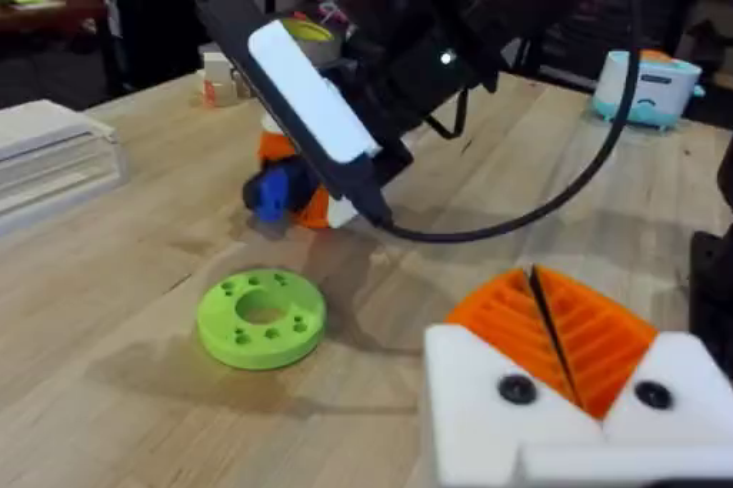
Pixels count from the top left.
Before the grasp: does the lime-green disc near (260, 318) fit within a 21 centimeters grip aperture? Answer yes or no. yes
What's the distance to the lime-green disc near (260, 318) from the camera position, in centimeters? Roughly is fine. 38 centimeters, roughly.
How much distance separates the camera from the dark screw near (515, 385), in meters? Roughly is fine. 0.12 meters.
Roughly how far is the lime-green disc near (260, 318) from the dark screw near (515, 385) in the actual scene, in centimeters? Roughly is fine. About 30 centimeters, straight-line.
